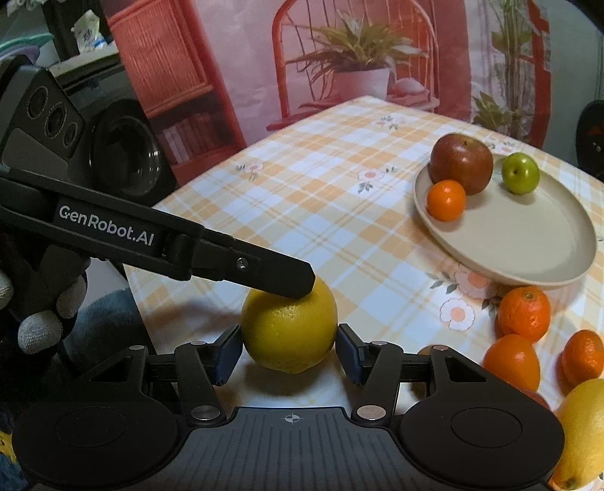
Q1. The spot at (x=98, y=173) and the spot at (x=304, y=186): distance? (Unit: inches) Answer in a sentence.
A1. In the real scene, the spot at (x=98, y=173) and the spot at (x=304, y=186) are separated by 30.5in, point to point.

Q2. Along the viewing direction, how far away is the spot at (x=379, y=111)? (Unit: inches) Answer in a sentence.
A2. The distance from the camera to the spot at (x=379, y=111) is 18.1in.

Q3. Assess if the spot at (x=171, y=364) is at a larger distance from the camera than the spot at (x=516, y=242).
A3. No.

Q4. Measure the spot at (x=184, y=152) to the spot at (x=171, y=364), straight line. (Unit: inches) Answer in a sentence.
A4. The real-world distance between the spot at (x=184, y=152) and the spot at (x=171, y=364) is approximately 26.5in.

